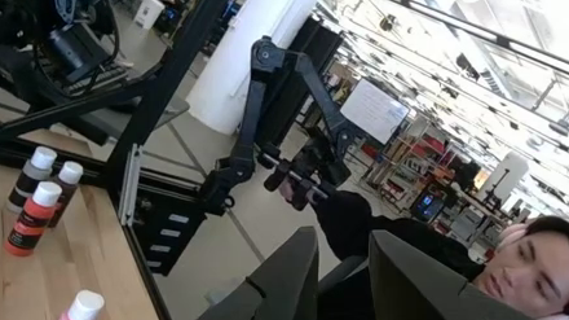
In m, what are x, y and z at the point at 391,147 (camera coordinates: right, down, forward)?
(1.061, -0.128, 4.109)

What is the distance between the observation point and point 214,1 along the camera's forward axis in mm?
615

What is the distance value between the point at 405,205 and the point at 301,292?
13.472ft

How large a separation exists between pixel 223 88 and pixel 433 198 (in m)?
2.212

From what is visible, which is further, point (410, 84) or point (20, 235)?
point (410, 84)

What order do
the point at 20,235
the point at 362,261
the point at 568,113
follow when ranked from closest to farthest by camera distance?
the point at 20,235
the point at 362,261
the point at 568,113

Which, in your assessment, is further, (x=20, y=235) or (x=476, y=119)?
(x=476, y=119)

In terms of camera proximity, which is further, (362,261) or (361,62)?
(361,62)

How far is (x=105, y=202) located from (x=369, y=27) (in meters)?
4.130

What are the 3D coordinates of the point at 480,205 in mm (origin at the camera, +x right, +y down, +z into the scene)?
(1865, 430, 3869)

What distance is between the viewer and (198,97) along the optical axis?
3504mm

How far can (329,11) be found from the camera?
14.499 feet

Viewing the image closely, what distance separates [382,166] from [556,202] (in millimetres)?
1681

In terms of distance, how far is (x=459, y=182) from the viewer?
12.939ft

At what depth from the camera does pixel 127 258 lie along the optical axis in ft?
1.824

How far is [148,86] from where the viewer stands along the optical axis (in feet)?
2.166

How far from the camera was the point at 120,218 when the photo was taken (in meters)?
0.610

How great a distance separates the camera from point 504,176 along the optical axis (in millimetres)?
3903

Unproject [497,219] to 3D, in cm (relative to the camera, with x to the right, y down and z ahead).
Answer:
(200.7, 56.0, 382.0)

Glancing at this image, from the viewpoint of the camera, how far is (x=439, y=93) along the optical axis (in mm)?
4238

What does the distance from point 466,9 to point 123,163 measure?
398.3cm

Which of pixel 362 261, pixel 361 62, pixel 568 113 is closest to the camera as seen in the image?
pixel 362 261

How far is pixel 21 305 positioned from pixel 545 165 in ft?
14.479
